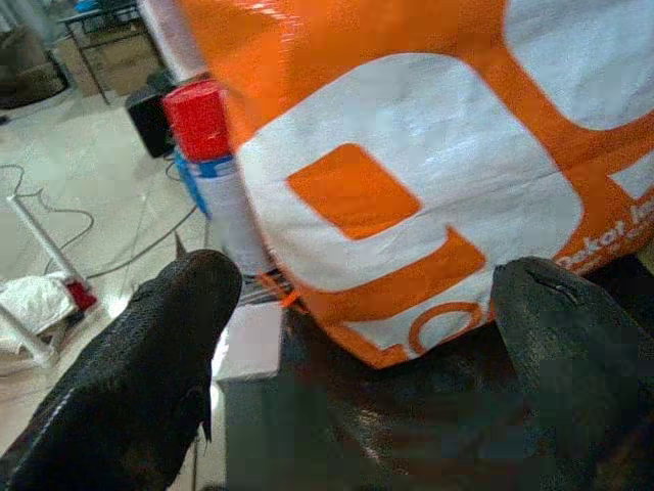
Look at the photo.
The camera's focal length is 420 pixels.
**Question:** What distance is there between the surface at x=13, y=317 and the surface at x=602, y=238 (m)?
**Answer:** 1.268 m

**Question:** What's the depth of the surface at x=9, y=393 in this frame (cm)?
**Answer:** 104.5 cm

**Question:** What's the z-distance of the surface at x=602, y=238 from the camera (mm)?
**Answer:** 289 mm

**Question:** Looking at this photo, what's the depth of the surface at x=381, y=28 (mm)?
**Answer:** 185 mm

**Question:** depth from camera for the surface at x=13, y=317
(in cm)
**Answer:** 105.2 cm

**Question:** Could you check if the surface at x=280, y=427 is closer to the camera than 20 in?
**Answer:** yes

